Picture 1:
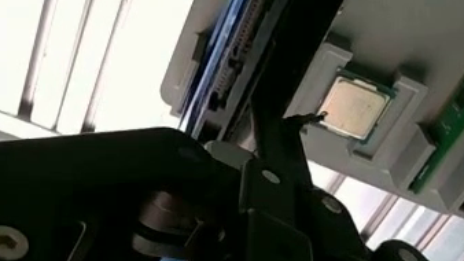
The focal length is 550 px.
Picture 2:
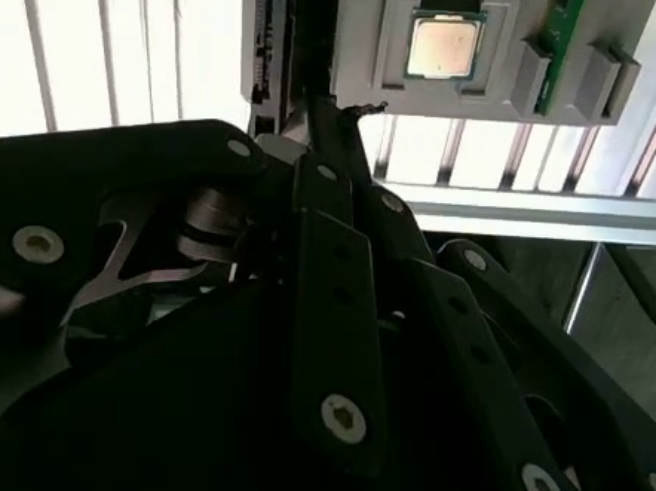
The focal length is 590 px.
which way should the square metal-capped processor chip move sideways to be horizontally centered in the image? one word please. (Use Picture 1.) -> left
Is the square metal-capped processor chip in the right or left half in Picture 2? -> right
